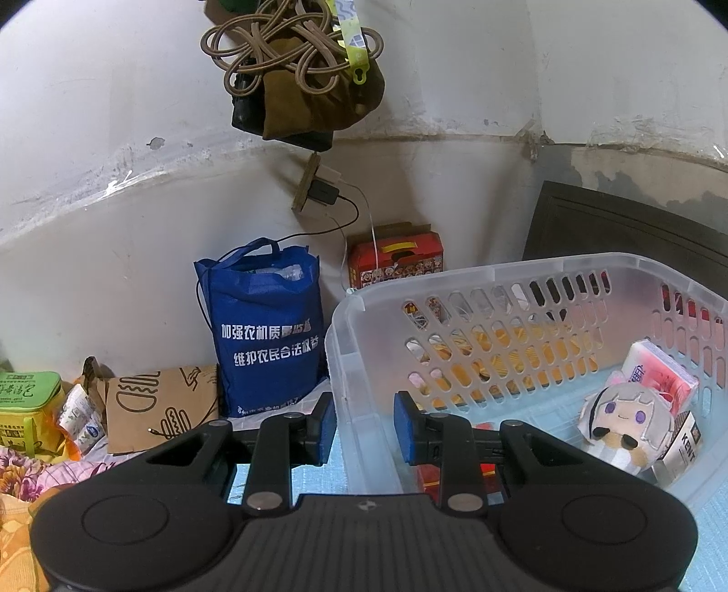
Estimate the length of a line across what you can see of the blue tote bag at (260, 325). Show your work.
Physical span ≈ 24.3 cm
Edge pixels: (212, 336), (322, 312)
Apparent span = √((322 − 212)² + (336 − 312)²) = 113 px
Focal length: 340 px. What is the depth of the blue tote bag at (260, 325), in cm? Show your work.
Depth = focal length × physical span / apparent span = 340 × 24.3 / 113 = 73.1 cm
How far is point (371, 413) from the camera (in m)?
0.126
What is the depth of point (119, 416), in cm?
63.0
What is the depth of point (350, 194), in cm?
78.6
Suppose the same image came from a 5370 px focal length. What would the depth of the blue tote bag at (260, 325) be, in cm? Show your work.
Depth = focal length × physical span / apparent span = 5370 × 24.3 / 113 = 1154.8 cm
